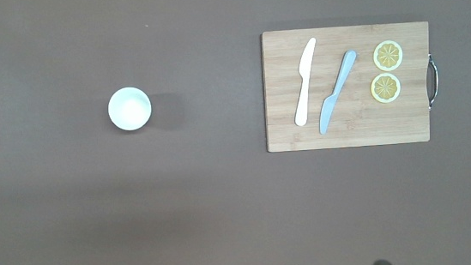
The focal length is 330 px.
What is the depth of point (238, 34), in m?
0.663
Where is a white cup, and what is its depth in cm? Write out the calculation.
Pixel: (129, 104)
Opposite edges: (108, 108), (150, 108)
Size in the image = 150 − 108 = 42 px
Real size ≈ 7.6 cm
Depth = focal length × real size ÷ size in the image = 330 × 7.6 ÷ 42 = 59.7 cm
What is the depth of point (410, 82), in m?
0.655
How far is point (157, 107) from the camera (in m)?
0.675
